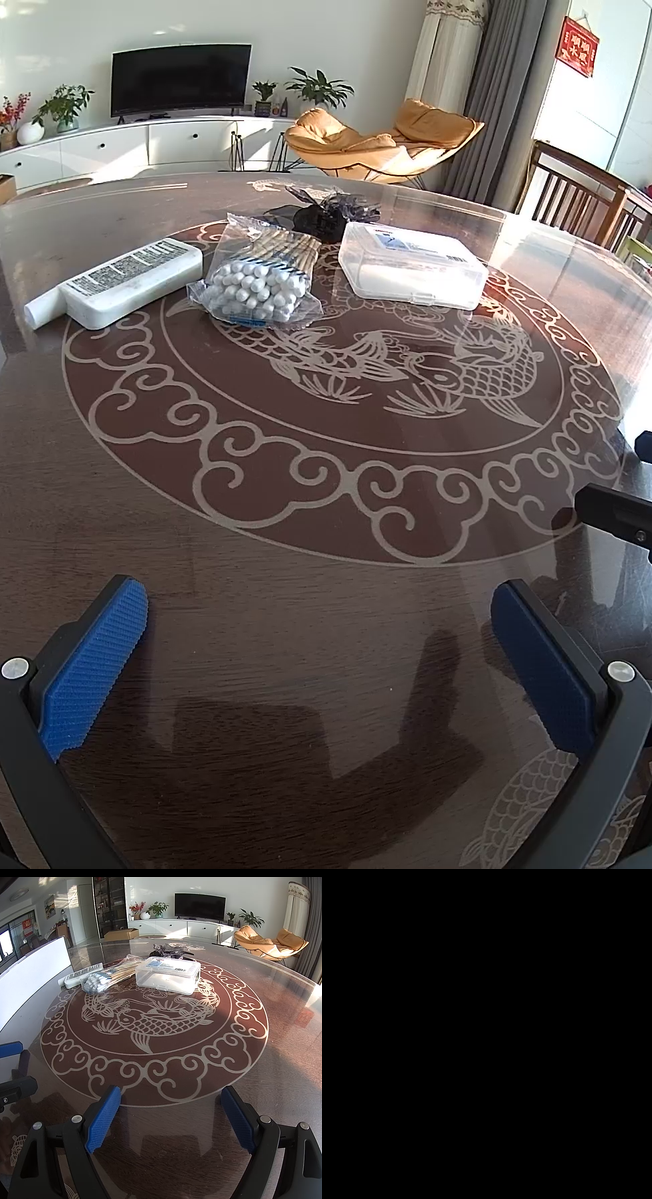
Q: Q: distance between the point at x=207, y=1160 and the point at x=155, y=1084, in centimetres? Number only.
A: 7.7
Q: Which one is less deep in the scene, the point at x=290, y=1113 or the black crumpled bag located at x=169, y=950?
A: point at x=290, y=1113
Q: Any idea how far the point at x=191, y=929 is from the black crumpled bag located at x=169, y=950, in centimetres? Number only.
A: 259.9
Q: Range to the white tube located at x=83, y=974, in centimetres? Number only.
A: 25.9
